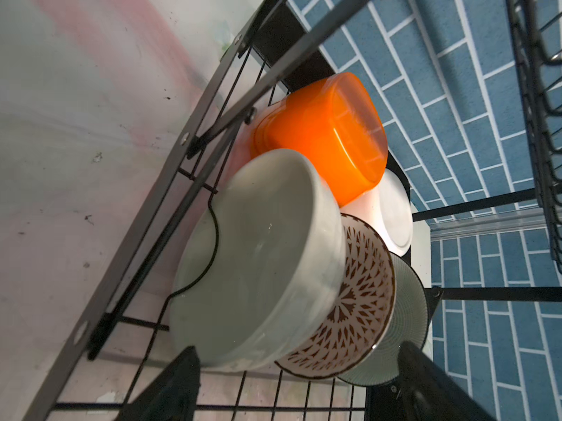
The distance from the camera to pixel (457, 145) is 42.2 centimeters.
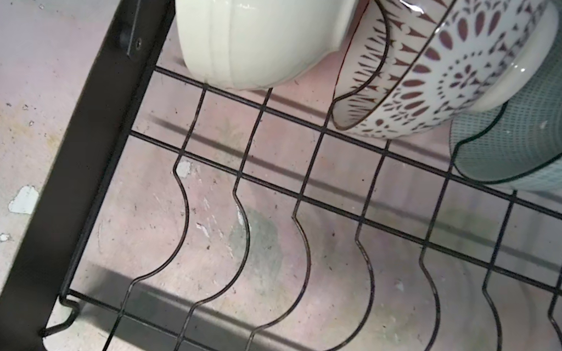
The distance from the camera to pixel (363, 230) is 22.4 centimeters.
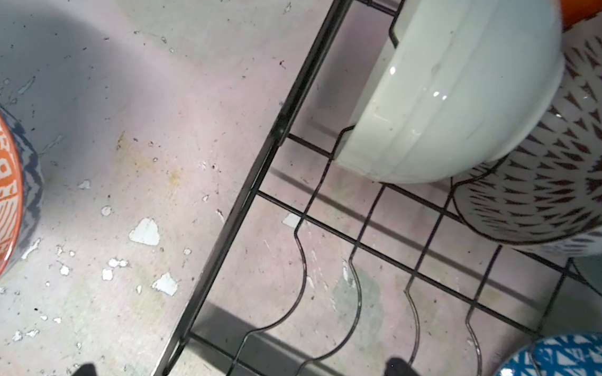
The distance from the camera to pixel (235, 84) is 24.5 centimeters.
